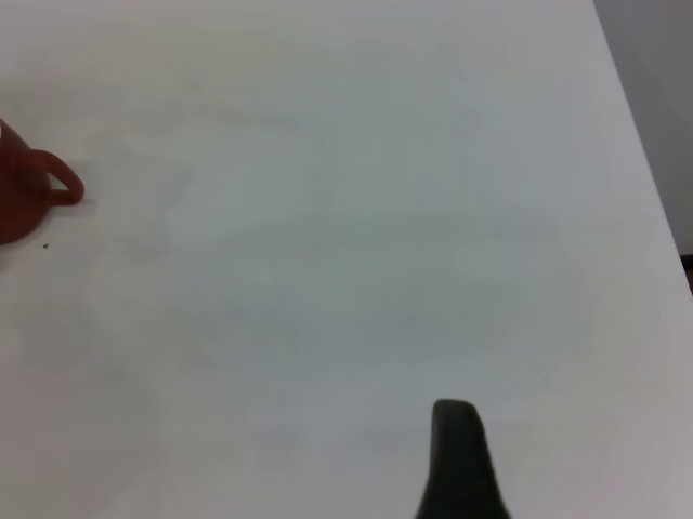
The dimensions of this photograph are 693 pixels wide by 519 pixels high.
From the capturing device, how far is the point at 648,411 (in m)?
0.48

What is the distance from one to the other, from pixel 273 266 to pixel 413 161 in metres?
0.16

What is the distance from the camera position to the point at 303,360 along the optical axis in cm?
50.7

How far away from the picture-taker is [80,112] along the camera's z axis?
0.64 m

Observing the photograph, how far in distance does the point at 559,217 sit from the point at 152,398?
1.192 feet

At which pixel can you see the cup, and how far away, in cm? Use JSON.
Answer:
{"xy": [17, 200], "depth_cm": 52.9}

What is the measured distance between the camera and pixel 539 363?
1.641 feet

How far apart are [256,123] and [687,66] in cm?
60.9

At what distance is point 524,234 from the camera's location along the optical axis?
55.8 centimetres

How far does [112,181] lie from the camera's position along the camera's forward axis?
599mm

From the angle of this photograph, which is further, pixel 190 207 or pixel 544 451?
pixel 190 207

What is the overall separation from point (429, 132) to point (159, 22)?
31.6cm

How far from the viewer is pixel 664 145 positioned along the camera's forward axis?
3.284 feet

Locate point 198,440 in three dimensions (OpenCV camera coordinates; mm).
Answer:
(-103, 127, 479)

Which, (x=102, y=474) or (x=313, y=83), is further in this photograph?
(x=313, y=83)

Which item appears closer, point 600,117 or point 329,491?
point 329,491

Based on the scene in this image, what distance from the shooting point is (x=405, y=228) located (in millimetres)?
565

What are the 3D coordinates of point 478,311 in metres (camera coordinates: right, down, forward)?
(0.109, 0.037, 0.524)
